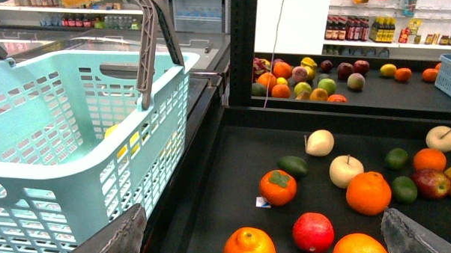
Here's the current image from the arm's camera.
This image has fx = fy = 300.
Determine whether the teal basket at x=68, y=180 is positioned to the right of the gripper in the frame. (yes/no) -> no
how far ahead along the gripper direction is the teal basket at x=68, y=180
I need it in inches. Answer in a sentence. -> The forward distance from the fingertips along the gripper's pointing direction to the teal basket at x=68, y=180 is 4.1 in.
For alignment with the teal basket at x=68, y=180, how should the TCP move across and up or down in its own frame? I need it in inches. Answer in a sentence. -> The sideways and vertical offset from the gripper's axis to the teal basket at x=68, y=180 is 5.2 in left and 2.2 in down.
